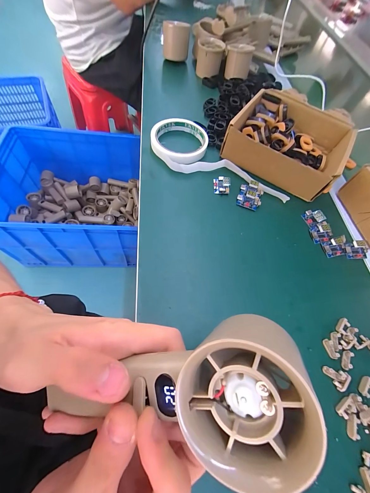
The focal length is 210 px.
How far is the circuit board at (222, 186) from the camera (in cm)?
31.3
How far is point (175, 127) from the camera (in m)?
0.331
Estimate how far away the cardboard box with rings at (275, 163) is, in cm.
34.2
